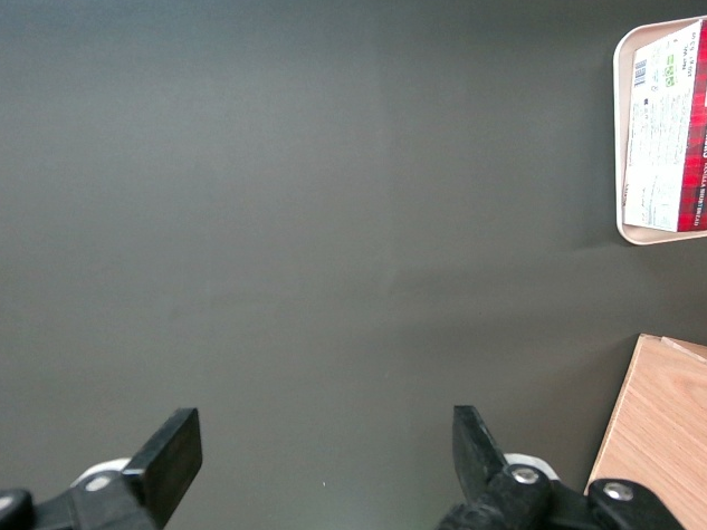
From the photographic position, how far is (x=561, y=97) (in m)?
0.524

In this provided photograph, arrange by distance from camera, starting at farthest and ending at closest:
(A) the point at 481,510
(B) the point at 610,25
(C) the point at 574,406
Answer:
(C) the point at 574,406
(B) the point at 610,25
(A) the point at 481,510

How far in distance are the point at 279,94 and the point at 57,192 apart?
1.026 feet

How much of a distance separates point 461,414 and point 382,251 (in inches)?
17.23

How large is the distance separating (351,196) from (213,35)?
0.250 metres

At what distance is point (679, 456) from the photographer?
0.486 metres

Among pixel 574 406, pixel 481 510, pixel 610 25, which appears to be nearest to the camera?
pixel 481 510

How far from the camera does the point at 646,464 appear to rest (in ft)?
1.751

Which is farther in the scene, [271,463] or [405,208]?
[271,463]

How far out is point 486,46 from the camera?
1.687 feet

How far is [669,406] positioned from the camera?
51.1 cm

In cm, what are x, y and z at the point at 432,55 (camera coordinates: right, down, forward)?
(9.5, -25.0, 51.7)

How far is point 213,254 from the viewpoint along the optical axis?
56.7 centimetres

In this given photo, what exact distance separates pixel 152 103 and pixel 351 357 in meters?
0.411

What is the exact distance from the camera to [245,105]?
530 mm

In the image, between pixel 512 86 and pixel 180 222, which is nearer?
pixel 512 86

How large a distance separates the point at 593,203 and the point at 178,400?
61.7 centimetres

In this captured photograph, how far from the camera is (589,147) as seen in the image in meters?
0.533

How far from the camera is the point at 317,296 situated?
0.577 metres

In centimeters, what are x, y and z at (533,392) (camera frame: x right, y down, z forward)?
(25.2, 17.9, 60.2)

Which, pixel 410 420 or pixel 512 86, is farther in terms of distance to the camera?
pixel 410 420

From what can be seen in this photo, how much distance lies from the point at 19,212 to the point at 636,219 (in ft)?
2.540

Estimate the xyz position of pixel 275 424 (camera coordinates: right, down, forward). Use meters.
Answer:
(-0.112, 0.229, 0.616)
